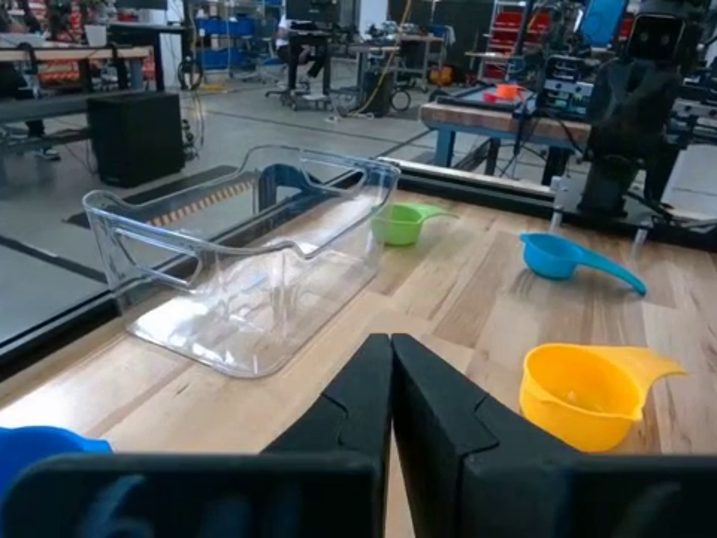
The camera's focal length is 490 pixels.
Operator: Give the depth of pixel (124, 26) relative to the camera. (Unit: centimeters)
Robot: approx. 326.5 centimeters
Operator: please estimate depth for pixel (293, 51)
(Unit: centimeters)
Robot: approx. 440.5 centimeters
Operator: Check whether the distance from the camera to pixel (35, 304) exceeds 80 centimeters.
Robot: yes
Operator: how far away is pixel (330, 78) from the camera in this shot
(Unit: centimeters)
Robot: approx. 445.5 centimeters
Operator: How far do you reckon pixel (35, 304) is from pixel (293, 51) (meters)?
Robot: approx. 3.421 meters
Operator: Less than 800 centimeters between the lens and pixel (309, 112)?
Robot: yes
